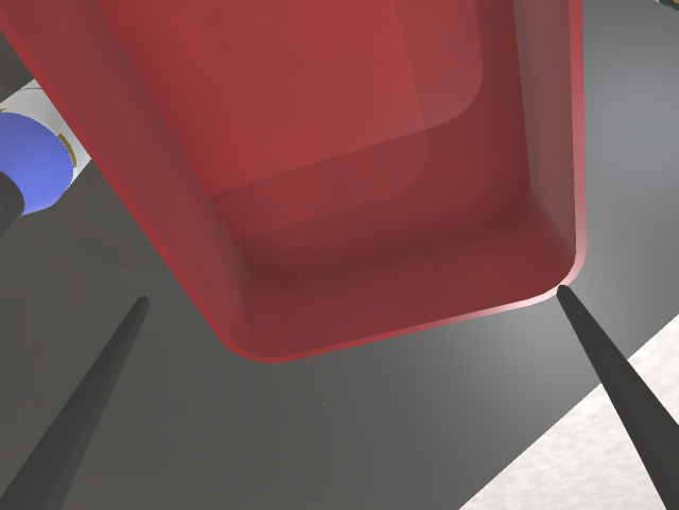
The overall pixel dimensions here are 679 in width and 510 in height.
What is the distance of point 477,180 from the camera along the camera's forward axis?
313 mm

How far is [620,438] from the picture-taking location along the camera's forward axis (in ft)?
7.165

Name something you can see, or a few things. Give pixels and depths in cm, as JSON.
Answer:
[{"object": "bottle", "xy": [34, 154], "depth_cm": 20.9}, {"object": "bin", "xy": [331, 153], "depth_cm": 30.0}]

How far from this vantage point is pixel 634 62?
0.272 metres

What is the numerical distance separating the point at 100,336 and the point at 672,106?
43.2cm

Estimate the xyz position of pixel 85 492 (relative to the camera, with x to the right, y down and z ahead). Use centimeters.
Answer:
(-28.7, 26.8, 55.6)

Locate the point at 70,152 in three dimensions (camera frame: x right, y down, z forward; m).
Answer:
(-0.125, -0.048, 0.229)

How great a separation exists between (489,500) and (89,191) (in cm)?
272.7

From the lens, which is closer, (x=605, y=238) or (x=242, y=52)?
(x=242, y=52)

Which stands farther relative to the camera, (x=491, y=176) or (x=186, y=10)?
(x=491, y=176)

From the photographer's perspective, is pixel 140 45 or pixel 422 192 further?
pixel 422 192

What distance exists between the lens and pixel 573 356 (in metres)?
0.427

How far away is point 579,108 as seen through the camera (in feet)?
0.682

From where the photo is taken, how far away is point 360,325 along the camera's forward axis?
30.2cm

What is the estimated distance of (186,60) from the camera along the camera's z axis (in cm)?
26.4

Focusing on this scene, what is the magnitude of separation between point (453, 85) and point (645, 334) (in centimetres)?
28.5

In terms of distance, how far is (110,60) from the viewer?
0.245m

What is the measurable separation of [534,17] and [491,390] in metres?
0.332
